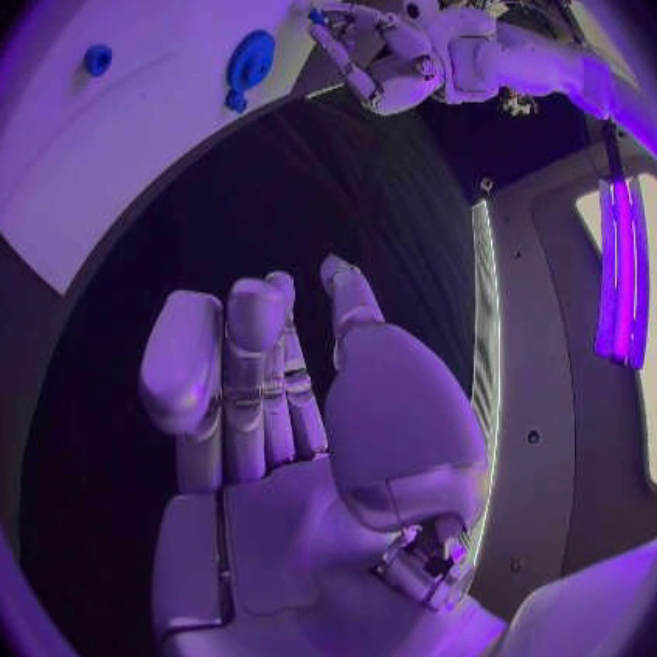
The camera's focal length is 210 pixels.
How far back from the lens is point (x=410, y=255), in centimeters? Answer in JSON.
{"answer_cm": 110.1}
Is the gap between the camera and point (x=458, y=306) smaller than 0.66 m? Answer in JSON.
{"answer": false}
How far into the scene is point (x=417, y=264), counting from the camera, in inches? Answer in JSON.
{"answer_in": 44.9}
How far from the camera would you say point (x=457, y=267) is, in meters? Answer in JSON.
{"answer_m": 1.593}
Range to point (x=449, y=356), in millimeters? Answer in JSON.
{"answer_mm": 1337}
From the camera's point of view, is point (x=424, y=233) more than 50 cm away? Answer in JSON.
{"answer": true}
